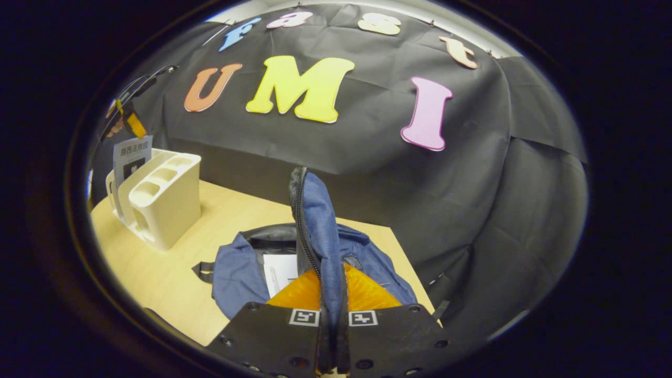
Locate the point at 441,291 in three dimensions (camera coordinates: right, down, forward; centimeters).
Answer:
(54.7, 49.8, 63.1)

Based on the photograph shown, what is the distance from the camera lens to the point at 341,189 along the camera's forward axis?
59.3 cm

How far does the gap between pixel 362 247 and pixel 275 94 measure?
639 mm

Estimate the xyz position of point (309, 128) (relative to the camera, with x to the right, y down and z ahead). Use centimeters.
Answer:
(-7.9, -29.0, 52.2)

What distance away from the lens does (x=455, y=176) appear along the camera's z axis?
0.514m

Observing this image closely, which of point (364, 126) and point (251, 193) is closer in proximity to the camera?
point (364, 126)

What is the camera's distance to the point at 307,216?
0.138 meters

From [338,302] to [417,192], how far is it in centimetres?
57.9

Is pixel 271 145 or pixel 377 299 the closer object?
pixel 377 299

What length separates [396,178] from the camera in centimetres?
55.5

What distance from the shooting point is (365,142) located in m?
0.514

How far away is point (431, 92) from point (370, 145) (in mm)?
330

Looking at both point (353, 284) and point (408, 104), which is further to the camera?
point (408, 104)

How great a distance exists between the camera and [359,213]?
0.643m

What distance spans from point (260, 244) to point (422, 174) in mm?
552

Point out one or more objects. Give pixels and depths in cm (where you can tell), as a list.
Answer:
- bag (346, 252): 37.7 cm
- white book (281, 270): 30.4 cm
- tabletop (173, 283)

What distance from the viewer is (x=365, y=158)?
0.534 m

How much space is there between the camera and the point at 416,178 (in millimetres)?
545
